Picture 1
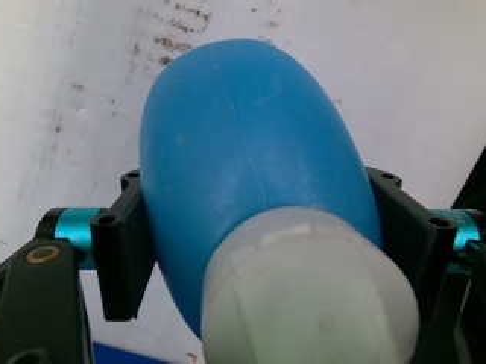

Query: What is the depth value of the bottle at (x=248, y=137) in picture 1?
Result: The camera depth at the bottle at (x=248, y=137) in picture 1 is 7.9 centimeters.
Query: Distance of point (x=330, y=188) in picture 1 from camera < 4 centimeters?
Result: no
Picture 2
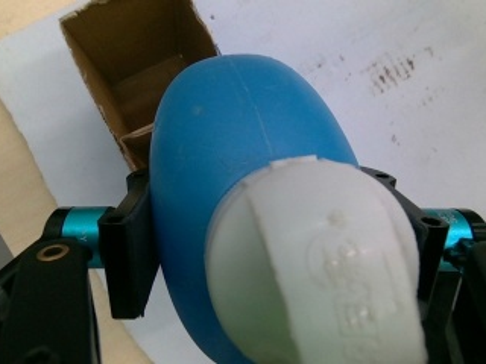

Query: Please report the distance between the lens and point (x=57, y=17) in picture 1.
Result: The estimated depth of point (x=57, y=17) in picture 1 from the camera is 19.9 centimeters.
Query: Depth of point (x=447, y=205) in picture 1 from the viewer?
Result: The distance between the lens and point (x=447, y=205) in picture 1 is 26.4 centimeters.
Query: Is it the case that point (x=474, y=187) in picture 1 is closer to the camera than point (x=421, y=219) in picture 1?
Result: no
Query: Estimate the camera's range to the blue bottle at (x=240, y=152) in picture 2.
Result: The range from the camera to the blue bottle at (x=240, y=152) in picture 2 is 8.0 centimeters.
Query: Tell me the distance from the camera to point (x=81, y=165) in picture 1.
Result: From where the picture was taken, point (x=81, y=165) in picture 1 is about 22.2 centimeters away.
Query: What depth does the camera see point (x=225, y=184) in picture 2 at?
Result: The distance from the camera to point (x=225, y=184) in picture 2 is 7.8 centimeters.
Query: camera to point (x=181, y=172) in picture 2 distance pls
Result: In camera coordinates, point (x=181, y=172) in picture 2 has a depth of 8.3 centimeters.
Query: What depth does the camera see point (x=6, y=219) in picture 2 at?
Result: Measured from the camera, point (x=6, y=219) in picture 2 is 39.7 centimeters away.
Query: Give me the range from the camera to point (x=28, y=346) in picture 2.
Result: The z-distance from the camera to point (x=28, y=346) in picture 2 is 4.9 centimeters.
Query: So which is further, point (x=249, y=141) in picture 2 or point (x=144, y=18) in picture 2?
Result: For point (x=249, y=141) in picture 2 versus point (x=144, y=18) in picture 2, the deeper object is point (x=144, y=18) in picture 2.
